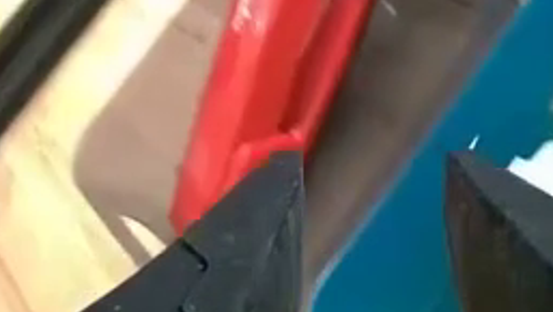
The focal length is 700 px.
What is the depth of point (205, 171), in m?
0.31
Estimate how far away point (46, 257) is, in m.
0.43
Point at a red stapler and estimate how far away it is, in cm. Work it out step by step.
Pixel: (285, 44)
Endpoints: (215, 50), (332, 95)
Span in the image = sqrt((332 - 215)^2 + (95 - 50)^2) = 125 px
Real span: about 6.0 cm
Distance from the camera = focal length * real span / span in the image = 700 * 6.0 / 125 = 33.6 cm
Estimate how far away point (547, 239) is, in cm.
7.3
